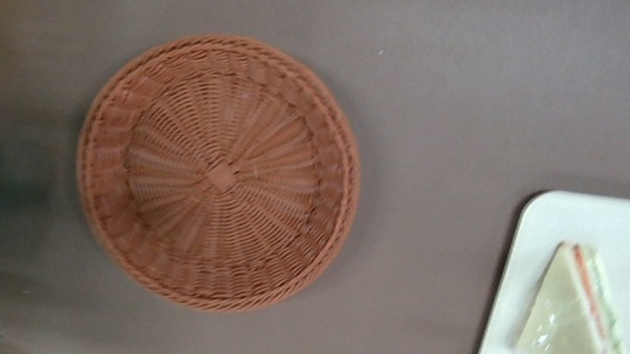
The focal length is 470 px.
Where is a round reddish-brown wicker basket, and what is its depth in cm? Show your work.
Location: (218, 159)
Edge pixels: (90, 108), (345, 235)
Size in pixels = √((345 − 90)² + (235 − 108)²) = 285 px
Physical size ≈ 29.1 cm
Depth = focal length × physical size ÷ size in pixels = 470 × 29.1 ÷ 285 = 48.0 cm
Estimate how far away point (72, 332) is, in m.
0.614
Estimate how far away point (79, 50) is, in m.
0.503
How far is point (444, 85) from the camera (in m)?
0.497
